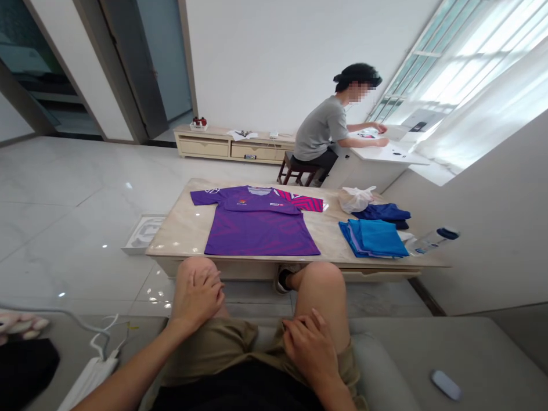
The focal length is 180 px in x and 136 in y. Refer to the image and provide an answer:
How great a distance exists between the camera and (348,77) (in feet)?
4.07

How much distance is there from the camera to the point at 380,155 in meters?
1.39

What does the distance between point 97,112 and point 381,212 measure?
3.29m

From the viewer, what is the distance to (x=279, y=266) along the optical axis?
3.142ft

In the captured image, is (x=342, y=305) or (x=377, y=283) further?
(x=377, y=283)

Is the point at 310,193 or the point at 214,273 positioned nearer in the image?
the point at 214,273

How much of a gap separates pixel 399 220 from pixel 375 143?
2.663 ft

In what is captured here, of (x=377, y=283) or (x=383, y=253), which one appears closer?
(x=383, y=253)

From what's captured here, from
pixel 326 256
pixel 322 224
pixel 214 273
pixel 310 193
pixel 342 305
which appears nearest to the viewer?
pixel 342 305

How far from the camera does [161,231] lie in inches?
29.02

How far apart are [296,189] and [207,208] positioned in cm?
62.9

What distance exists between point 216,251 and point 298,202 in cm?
61.4

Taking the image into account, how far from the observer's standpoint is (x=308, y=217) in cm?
105.1

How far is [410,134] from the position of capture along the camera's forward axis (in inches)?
86.45

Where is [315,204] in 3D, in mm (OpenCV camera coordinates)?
(248, -5, 1126)

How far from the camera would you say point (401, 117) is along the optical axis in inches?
91.90

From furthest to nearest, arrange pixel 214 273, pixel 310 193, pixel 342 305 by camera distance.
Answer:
1. pixel 310 193
2. pixel 214 273
3. pixel 342 305

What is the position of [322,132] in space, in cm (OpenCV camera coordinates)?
(36.6, -75.1, 144.6)

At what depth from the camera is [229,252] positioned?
2.402 feet

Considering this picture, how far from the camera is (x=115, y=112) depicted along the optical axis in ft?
6.62

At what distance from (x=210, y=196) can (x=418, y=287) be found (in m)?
1.51

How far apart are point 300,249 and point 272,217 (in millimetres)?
260

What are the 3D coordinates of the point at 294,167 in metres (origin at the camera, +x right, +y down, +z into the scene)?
(0.190, -0.477, 1.759)
